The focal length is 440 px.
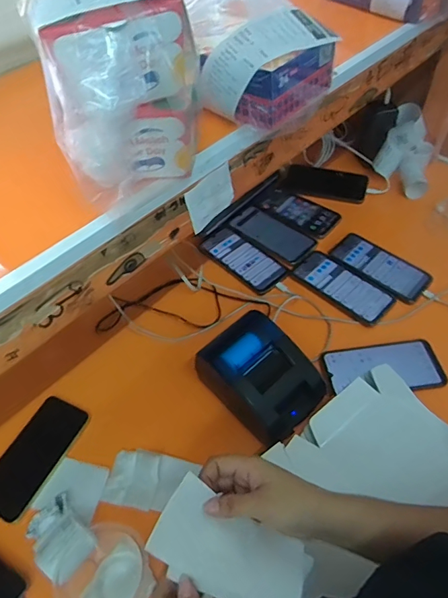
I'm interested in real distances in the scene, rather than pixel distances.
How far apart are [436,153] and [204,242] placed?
53.8 cm

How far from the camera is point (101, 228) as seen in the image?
34.2cm

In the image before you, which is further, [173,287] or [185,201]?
[173,287]

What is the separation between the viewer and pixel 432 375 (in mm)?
632

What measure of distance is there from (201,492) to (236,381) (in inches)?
7.73

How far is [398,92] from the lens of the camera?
97.2 centimetres

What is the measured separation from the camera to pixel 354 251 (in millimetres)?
790

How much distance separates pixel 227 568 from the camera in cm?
36.2

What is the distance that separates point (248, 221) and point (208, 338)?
0.931 feet

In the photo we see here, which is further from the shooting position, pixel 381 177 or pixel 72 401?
pixel 381 177

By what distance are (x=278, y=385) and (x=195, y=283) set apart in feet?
0.87

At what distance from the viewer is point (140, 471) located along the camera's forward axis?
0.57m

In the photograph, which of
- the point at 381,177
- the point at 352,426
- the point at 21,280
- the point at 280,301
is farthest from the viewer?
the point at 381,177

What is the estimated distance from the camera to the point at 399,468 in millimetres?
530

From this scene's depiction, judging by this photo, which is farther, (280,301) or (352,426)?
(280,301)

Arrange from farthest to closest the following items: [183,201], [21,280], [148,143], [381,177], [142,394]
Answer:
[381,177] → [142,394] → [183,201] → [148,143] → [21,280]

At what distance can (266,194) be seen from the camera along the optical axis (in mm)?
911

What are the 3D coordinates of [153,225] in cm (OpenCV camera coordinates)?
(-6.4, -6.7, 39.7)

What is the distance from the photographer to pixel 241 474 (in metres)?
0.40

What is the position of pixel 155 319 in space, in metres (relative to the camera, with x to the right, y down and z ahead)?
(-0.111, 0.033, 0.713)

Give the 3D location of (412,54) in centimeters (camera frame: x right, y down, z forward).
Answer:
(26.0, -33.7, 60.5)

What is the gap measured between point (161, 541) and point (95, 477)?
0.25 metres

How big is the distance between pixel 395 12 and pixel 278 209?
37.7 centimetres
